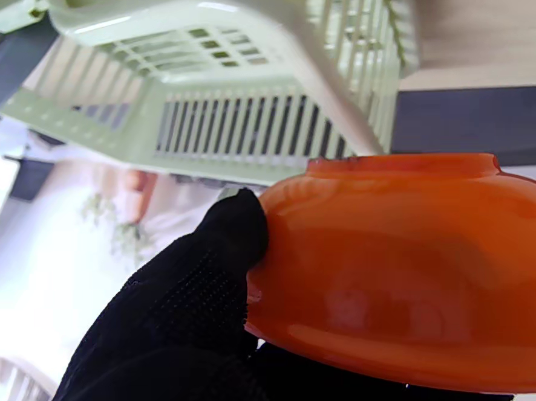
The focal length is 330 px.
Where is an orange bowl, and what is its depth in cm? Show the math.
Position in the image: (437, 281)
Endpoints: (450, 154), (450, 388)
Size in the image = 388 − 154 = 234 px
Physical size ≈ 6.7 cm
Depth = focal length × physical size / size in the image = 330 × 6.7 / 234 = 9.4 cm
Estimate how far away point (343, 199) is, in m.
0.106
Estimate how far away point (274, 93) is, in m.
0.428
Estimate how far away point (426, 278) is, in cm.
9.0
